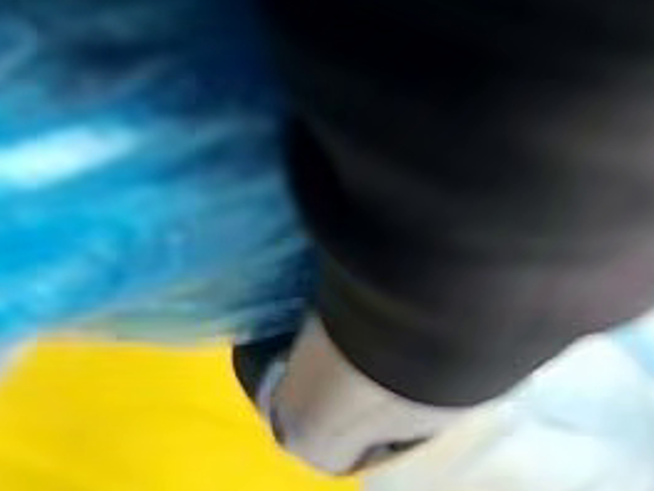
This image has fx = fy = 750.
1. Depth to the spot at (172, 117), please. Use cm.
about 9.2 centimetres
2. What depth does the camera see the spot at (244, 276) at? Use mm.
about 105 millimetres
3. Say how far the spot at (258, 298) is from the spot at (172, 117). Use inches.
about 1.2 inches
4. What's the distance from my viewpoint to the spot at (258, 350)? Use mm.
about 119 millimetres
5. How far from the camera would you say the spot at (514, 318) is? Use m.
about 0.073 metres
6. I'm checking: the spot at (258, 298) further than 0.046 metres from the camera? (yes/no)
yes
